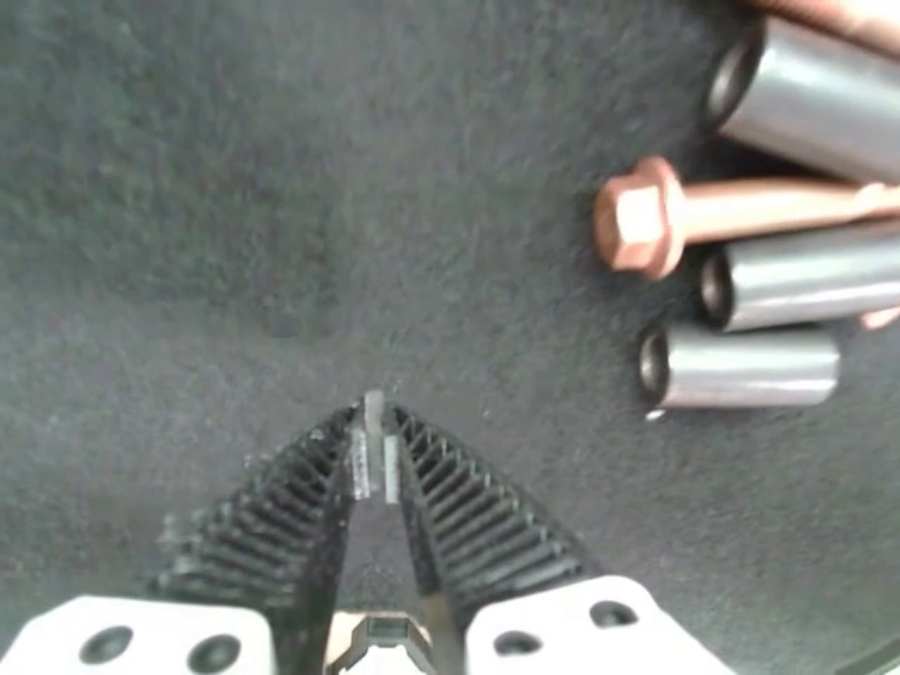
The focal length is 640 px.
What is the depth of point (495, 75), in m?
0.106
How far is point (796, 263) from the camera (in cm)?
10.9
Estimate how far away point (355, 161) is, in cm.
11.3
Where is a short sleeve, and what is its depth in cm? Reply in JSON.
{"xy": [738, 367], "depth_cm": 12.0}
